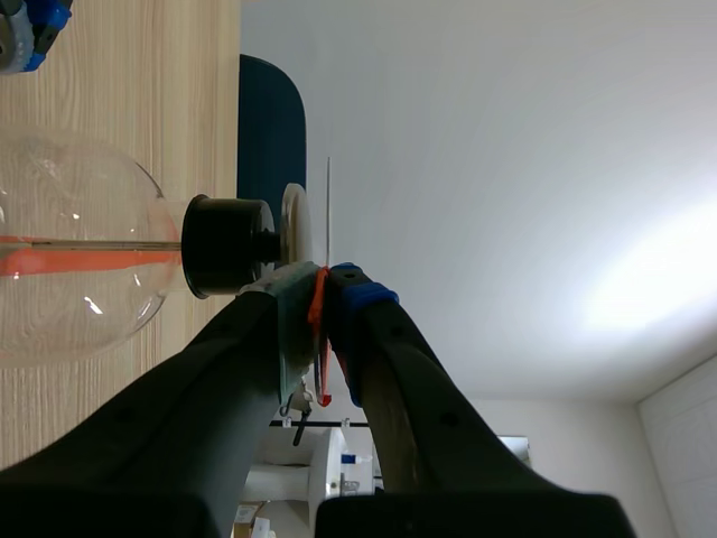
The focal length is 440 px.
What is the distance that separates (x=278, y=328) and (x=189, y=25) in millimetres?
420

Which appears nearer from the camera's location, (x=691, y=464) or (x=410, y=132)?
(x=410, y=132)

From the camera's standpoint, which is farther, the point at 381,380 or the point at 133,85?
the point at 133,85

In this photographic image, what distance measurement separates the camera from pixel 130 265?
0.151 meters

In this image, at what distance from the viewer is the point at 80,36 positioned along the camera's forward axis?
0.260 m

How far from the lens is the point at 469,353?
2104 mm

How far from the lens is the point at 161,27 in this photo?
14.13 inches

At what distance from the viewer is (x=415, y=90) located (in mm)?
1047

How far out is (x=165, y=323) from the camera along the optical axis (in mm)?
375

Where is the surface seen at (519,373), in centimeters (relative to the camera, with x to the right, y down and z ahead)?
(80.3, 55.9, 227.7)

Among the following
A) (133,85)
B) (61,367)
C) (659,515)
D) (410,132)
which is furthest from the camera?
(659,515)

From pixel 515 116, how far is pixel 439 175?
0.253 metres

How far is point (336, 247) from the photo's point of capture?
1498 mm

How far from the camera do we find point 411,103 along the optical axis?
1076mm

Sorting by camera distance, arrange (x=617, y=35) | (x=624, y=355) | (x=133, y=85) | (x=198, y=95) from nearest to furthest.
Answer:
(x=133, y=85)
(x=198, y=95)
(x=617, y=35)
(x=624, y=355)

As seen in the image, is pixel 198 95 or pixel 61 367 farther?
pixel 198 95

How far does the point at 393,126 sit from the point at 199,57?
29.36 inches

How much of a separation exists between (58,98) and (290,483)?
7.465ft

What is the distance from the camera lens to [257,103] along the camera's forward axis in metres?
0.582

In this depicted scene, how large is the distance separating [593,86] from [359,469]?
215.4 cm

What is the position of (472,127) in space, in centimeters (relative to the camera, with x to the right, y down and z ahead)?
(27.4, -35.8, 112.0)

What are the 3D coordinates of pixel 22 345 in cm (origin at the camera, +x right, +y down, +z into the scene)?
(-11.4, 2.6, 14.4)

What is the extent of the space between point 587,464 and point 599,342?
2.925ft
